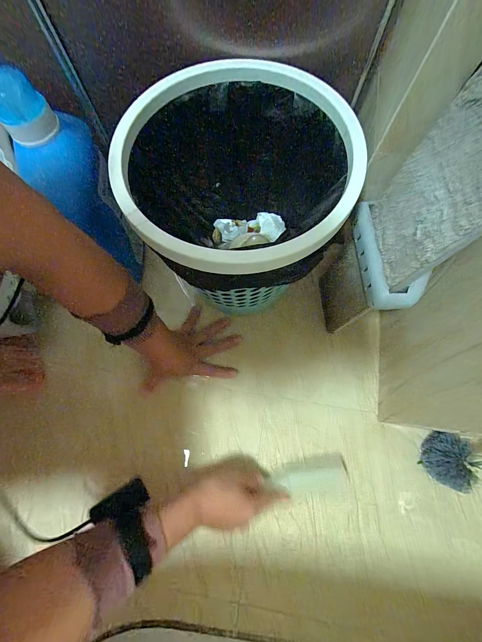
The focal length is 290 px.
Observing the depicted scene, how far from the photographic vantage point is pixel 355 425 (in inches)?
18.78

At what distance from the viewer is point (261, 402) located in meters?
0.495

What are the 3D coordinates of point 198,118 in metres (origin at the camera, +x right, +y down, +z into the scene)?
(-0.053, -0.256, 0.361)

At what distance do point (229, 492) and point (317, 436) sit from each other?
0.175 m

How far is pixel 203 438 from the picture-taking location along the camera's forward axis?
48.6 centimetres

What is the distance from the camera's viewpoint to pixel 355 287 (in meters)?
0.433

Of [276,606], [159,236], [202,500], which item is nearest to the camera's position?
[159,236]

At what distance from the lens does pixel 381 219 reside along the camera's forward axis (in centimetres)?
33.3

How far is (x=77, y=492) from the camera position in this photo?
1.513 ft

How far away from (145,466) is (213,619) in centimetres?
23.0

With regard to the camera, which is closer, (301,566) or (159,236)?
(159,236)

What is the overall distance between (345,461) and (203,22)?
593 millimetres

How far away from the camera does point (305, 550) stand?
428mm

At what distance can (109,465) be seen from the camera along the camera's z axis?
1.562ft

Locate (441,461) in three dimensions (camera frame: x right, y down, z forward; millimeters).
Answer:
(300, 210, 426)

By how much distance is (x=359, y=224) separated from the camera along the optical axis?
36.6 centimetres

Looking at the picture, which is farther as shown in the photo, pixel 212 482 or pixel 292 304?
pixel 292 304

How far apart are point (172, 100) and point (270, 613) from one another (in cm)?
69.9

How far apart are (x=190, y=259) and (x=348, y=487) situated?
421mm

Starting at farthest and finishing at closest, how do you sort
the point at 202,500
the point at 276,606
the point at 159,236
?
the point at 276,606 → the point at 202,500 → the point at 159,236

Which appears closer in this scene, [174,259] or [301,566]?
[174,259]

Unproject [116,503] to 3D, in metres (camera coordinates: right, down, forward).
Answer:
(-0.155, 0.226, 0.354)

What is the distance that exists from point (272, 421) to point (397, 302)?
0.910ft
